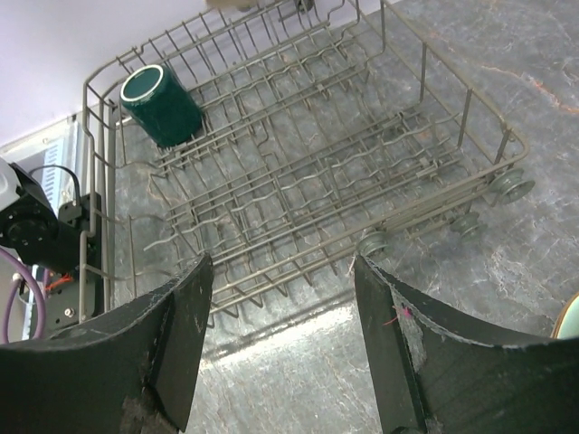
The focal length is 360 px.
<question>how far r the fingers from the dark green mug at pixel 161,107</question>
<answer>41.6 cm.</answer>
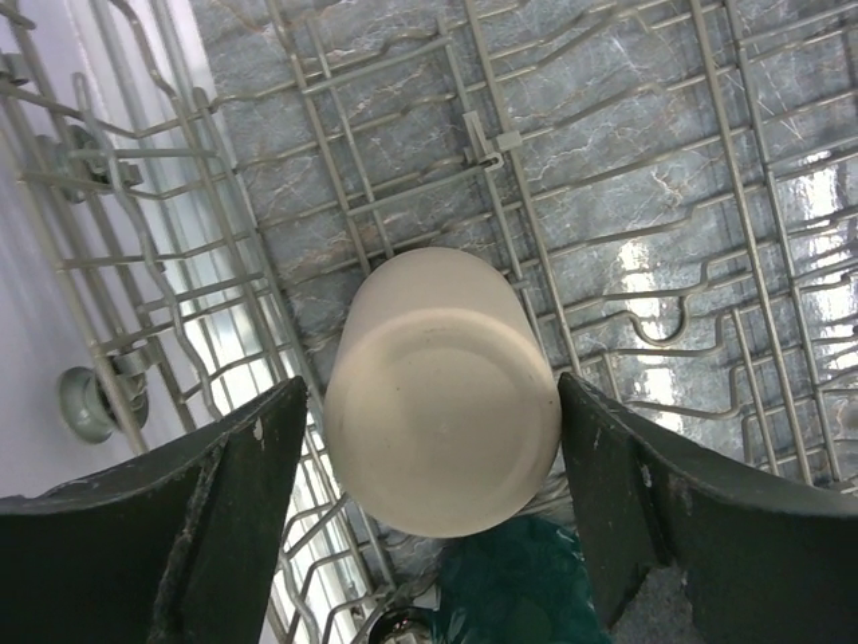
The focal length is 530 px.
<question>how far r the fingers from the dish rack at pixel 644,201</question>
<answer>17.3 cm.</answer>
